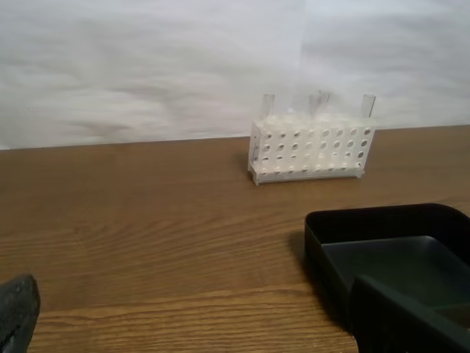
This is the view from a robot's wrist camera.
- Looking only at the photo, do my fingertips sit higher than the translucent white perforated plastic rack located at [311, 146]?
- No.
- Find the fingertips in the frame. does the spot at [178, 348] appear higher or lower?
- Lower.
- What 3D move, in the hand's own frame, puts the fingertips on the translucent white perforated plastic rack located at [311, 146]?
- Right by 16.7 cm, down by 9.2 cm, forward by 37.4 cm.
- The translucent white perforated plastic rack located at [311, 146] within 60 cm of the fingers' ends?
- Yes.
